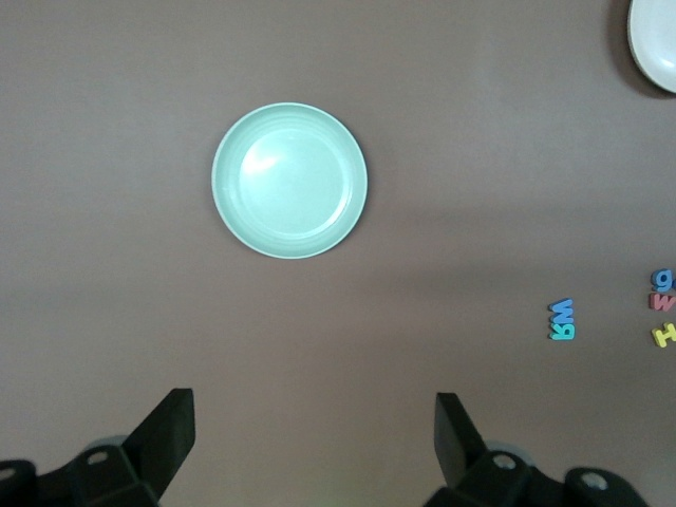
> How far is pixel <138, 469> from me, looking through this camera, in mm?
112 mm.
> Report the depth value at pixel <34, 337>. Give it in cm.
57.3 cm.
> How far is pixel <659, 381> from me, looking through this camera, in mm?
655 mm.
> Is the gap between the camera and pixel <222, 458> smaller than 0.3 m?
No.
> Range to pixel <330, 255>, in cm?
57.8 cm.
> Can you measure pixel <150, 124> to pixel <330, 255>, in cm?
29.2 cm.
